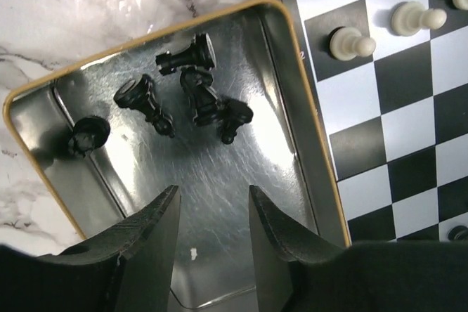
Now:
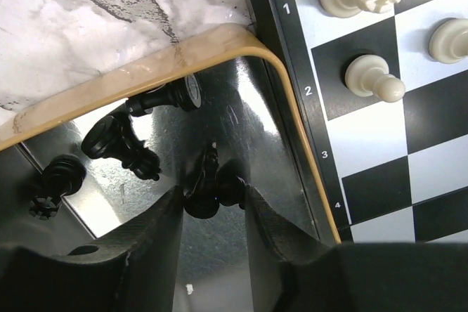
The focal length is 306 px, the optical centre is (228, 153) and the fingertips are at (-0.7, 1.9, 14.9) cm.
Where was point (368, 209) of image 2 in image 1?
[351, 166]
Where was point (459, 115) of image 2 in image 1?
[418, 82]
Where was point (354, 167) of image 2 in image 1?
[339, 125]
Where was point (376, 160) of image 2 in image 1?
[355, 120]
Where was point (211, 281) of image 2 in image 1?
[214, 246]
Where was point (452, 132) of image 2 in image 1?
[414, 96]
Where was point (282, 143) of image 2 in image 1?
[279, 107]
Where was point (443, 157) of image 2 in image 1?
[407, 119]
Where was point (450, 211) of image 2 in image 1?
[417, 169]
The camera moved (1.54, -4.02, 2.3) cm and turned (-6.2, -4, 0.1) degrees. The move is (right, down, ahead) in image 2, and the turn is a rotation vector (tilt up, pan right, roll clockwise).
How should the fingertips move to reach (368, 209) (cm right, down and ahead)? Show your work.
In image 1: (351, 166)
Lens distortion: small
Corrected for the turn = (351, 166) rotated by (6.2, 4, -0.1) degrees = (377, 132)
Disparity in y = 132 - 209 = -77 px
Pixels from centre = 132 - 153 = -21 px
Depth = (focal length * move down - pixels from centre * move ahead) / disparity = (306 * (-4.02) - (-21) * 2.3) / (-77) = (-1230.12 - (-48.3)) / (-77) = -1181.82 / (-77) = 15.3 cm
Right of the camera = (x - centre x) * depth / focal length = (368 - 228) * 15.3 / 306 = 7.0 cm
Down from the camera = (y - centre y) * depth / focal length = (209 - 153) * 15.3 / 306 = 2.8 cm
From the fingertips = (right, down, depth) - fingertips = (7.0, 2.8, 15.3) - (-0.7, 1.9, 14.9) = (7.7, 0.9, 0.4) cm
Between the fingers? no
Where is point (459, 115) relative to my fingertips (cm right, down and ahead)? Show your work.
In image 1: (418, 82)
Lens distortion: small
Corrected for the turn = (418, 82) rotated by (6.2, 4, -0.1) degrees = (456, 41)
Disparity in y = 41 - 115 = -74 px
Pixels from centre = 41 - 153 = -112 px
Depth = (focal length * move down - pixels from centre * move ahead) / disparity = (306 * (-4.02) - (-112) * 2.3) / (-74) = (-1230.12 - (-257.6)) / (-74) = -972.52 / (-74) = 13.1 cm
Right of the camera: about 10.1 cm
Down from the camera: about -1.6 cm
From the fingertips = (right, down, depth) - fingertips = (10.1, -1.6, 13.1) - (-0.7, 1.9, 14.9) = (10.8, -3.5, -1.8) cm
Between the fingers? no
